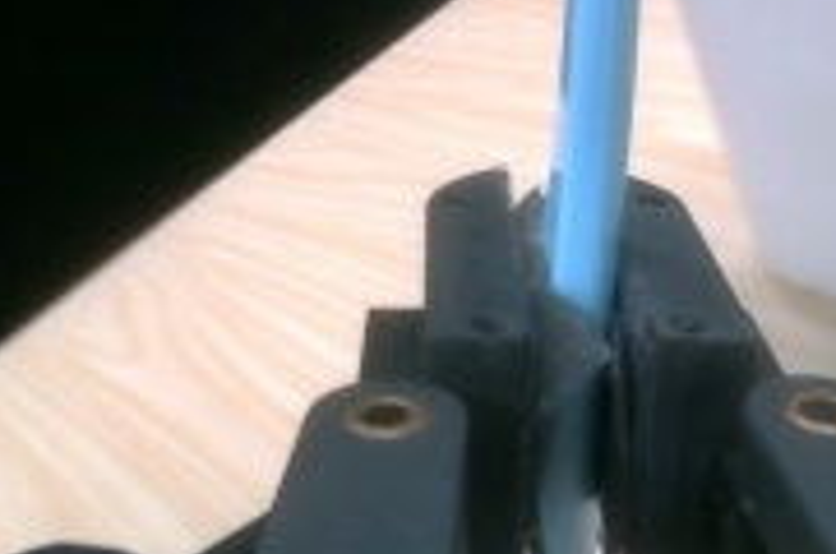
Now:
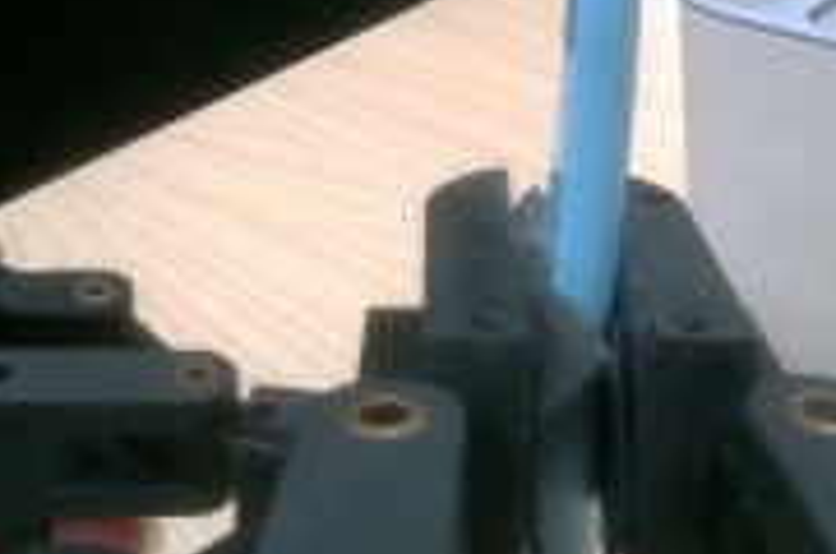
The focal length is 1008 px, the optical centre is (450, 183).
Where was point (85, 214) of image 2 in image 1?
[180, 260]
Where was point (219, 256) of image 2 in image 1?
[301, 279]
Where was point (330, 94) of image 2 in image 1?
[391, 96]
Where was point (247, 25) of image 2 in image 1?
[329, 34]
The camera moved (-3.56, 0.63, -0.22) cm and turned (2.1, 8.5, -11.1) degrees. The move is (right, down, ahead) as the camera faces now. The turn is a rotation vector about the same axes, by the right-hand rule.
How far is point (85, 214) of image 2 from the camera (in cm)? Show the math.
In image 1: (180, 260)
Lens distortion: small
Without the rotation = (180, 260) rotated by (-2.1, -8.5, 11.1) degrees = (-3, 231)
Disparity in x = -3 - 85 = -88 px
Pixels from centre = -3 - 450 = -453 px
Depth = (focal length * move right - pixels from centre * move ahead) / disparity = (1008 * (-3.56) - (-453) * (-0.22)) / (-88) = (-3588.48 - 99.66) / (-88) = -3688.14 / (-88) = 41.9 cm
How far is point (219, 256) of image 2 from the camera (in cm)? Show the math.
In image 1: (301, 279)
Lens distortion: small
Without the rotation = (301, 279) rotated by (-2.1, -8.5, 11.1) degrees = (123, 274)
Disparity in x = 123 - 219 = -96 px
Pixels from centre = 123 - 450 = -327 px
Depth = (focal length * move right - pixels from centre * move ahead) / disparity = (1008 * (-3.56) - (-327) * (-0.22)) / (-96) = (-3588.48 - 71.94) / (-96) = -3660.42 / (-96) = 38.1 cm
